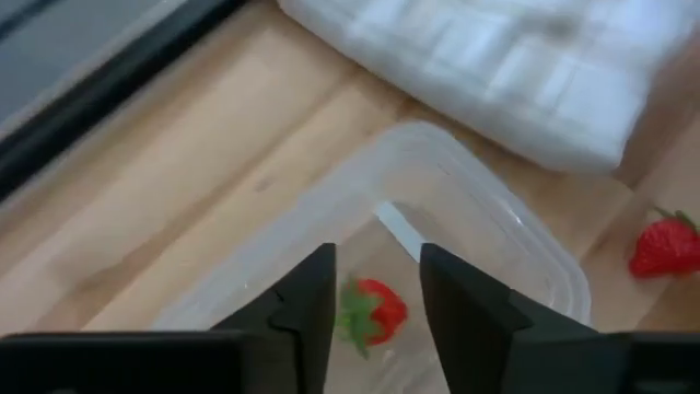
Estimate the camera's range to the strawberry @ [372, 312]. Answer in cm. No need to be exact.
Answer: 17
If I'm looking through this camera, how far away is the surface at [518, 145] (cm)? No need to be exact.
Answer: 20
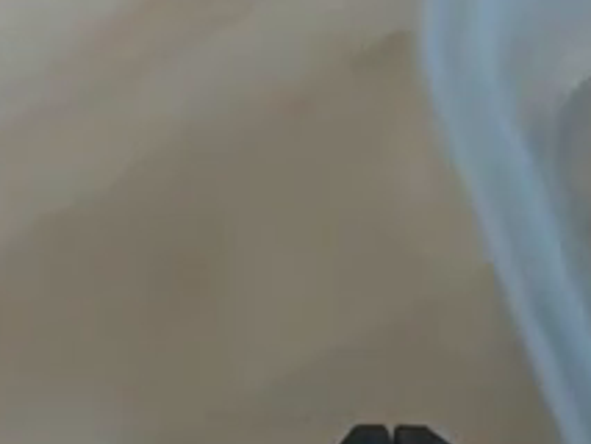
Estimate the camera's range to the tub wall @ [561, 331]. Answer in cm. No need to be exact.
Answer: 16
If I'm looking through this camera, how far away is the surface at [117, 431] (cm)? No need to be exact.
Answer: 16
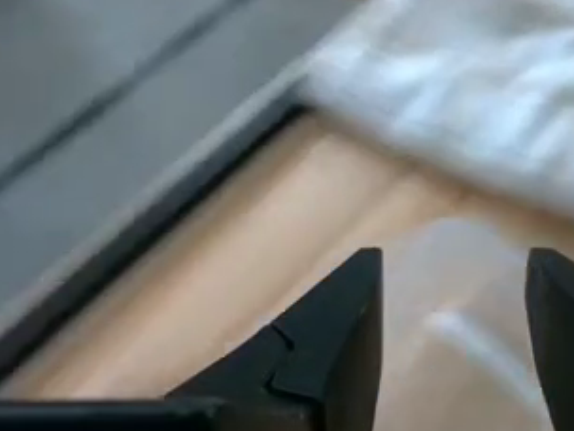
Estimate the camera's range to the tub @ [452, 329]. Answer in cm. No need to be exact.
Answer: 33
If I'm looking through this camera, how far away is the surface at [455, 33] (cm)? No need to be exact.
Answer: 41
